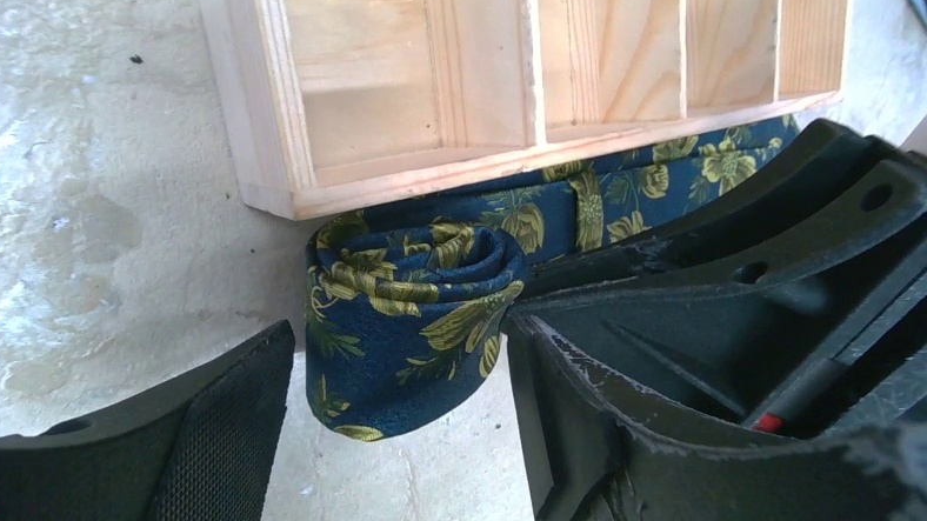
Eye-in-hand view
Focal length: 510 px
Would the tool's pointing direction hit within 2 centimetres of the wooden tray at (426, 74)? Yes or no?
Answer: no
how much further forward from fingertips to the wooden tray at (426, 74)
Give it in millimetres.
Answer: around 91 millimetres
